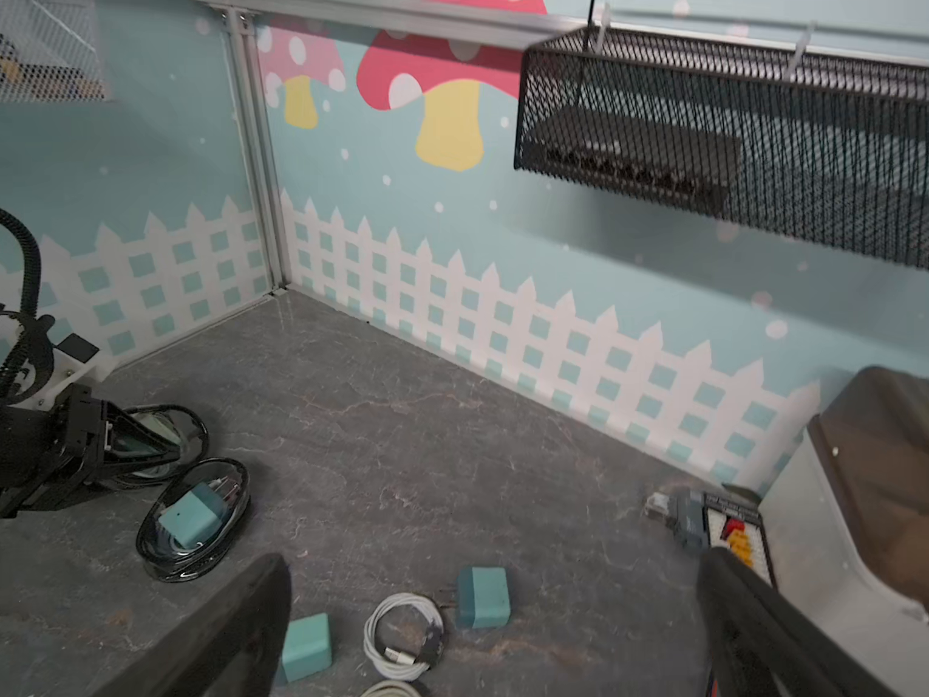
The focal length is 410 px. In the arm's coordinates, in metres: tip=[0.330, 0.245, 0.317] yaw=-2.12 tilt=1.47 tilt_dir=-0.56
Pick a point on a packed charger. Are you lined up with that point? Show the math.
Packed charger: pixel (192, 519)
Where the gripper would land if lowered straight down: below the image
Offset right in the image ≈ -0.249 m
Offset up in the image ≈ 0.187 m
Image right, in the arm's axes = (cos(yaw), sin(yaw)) = (cos(-2.12), sin(-2.12)) = (-0.522, -0.853)
Image up, in the arm's axes = (-sin(yaw), cos(yaw)) = (0.853, -0.522)
Move = offset right × image right + offset up × image up = -0.249 × (-0.522, -0.853) + 0.187 × (0.853, -0.522) = (0.289, 0.115) m
Target = tip + move = (0.330, 0.245) + (0.289, 0.115) = (0.619, 0.360) m
Distance to move = √(0.289² + 0.115²) = 0.311 m
Lined up (within 0.02 m)? 0.311 ≥ 0.02, so no
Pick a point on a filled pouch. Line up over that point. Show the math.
Filled pouch: pixel (180, 564)
Where the gripper would land if lowered straight down: below the image
Offset right in the image ≈ -0.239 m
Offset up in the image ≈ 0.151 m
Image right, in the arm's axes = (cos(yaw), sin(yaw)) = (cos(-2.12), sin(-2.12)) = (-0.522, -0.853)
Image up, in the arm's axes = (-sin(yaw), cos(yaw)) = (0.853, -0.522)
Move = offset right × image right + offset up × image up = -0.239 × (-0.522, -0.853) + 0.151 × (0.853, -0.522) = (0.254, 0.125) m
Target = tip + move = (0.330, 0.245) + (0.254, 0.125) = (0.584, 0.370) m
Distance to move = √(0.254² + 0.125²) = 0.283 m
Lined up before moving (within 0.02 m)? 0.283 ≥ 0.02, so no
